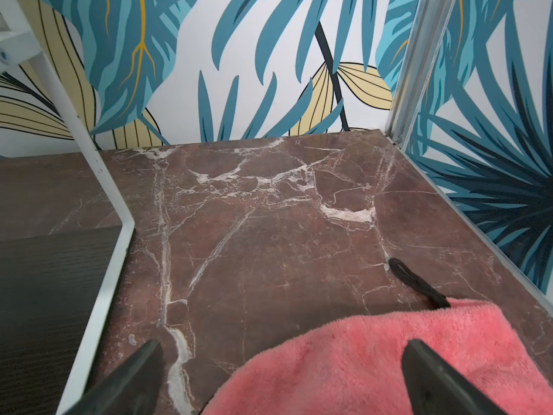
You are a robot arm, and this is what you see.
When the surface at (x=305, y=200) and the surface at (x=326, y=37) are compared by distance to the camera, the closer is the surface at (x=305, y=200).
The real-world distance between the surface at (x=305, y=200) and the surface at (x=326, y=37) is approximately 25 cm.
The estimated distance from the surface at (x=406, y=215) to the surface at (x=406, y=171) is 9 cm.
